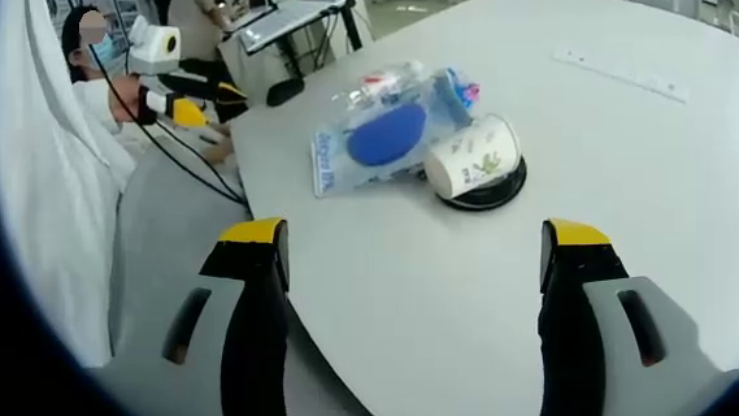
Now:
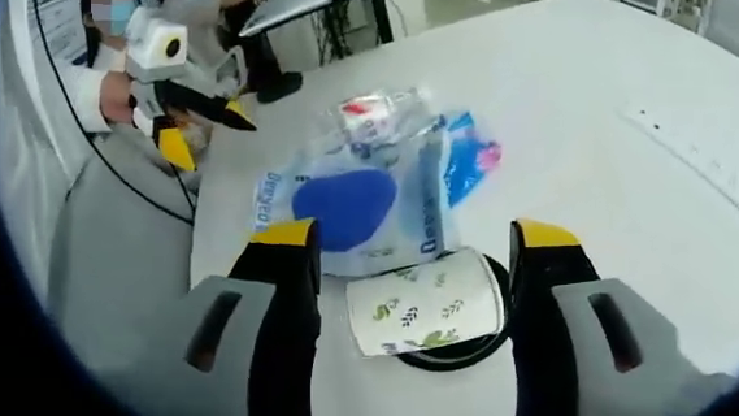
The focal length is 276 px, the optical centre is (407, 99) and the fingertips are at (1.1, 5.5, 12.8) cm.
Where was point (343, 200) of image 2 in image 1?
[390, 129]
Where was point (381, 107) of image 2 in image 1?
[391, 75]
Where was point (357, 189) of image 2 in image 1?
[398, 119]
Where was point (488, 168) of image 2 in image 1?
[472, 99]
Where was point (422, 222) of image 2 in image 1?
[450, 117]
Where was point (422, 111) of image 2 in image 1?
[420, 74]
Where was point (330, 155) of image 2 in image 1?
[365, 110]
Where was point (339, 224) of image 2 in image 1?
[393, 143]
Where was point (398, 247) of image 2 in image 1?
[440, 136]
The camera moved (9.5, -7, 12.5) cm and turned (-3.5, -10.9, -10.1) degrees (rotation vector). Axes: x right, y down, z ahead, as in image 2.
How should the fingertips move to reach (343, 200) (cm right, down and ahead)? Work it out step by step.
In image 1: (390, 129)
Lens distortion: small
With the camera's turn undone = (390, 129) rotated by (3.5, 10.9, 10.1) degrees = (439, 113)
Shift in x = 439 − 343 = 96 px
Pixels from centre = 439 − 407 = 32 px
Depth = (focal length × move right − pixels from centre × move ahead) ÷ shift = (276 × 9.5 − 32 × 12.5) ÷ 96 = (2622 − 400) ÷ 96 = 2222 ÷ 96 = 23.1 cm
Right of the camera ≈ -5.8 cm
Down from the camera ≈ 9.1 cm
From the fingertips = (right, down, depth) − fingertips = (-5.8, 9.1, 23.1) − (1.1, 5.5, 12.8) = (-6.9, 3.6, 10.3) cm
Is that point where the fingertips would close? no
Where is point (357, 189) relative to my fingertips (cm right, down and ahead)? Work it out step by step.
In image 1: (398, 119)
Lens distortion: small
With the camera's turn undone = (398, 119) rotated by (3.5, 10.9, 10.1) degrees = (449, 105)
Shift in x = 449 − 357 = 92 px
Pixels from centre = 449 − 407 = 42 px
Depth = (focal length × move right − pixels from centre × move ahead) ÷ shift = (276 × 9.5 − 42 × 12.5) ÷ 92 = (2622 − 525) ÷ 92 = 2097 ÷ 92 = 22.8 cm
Right of the camera ≈ -4.3 cm
Down from the camera ≈ 7.8 cm
From the fingertips = (right, down, depth) − fingertips = (-4.3, 7.8, 22.8) − (1.1, 5.5, 12.8) = (-5.4, 2.3, 10.0) cm
Is that point where the fingertips would close? no
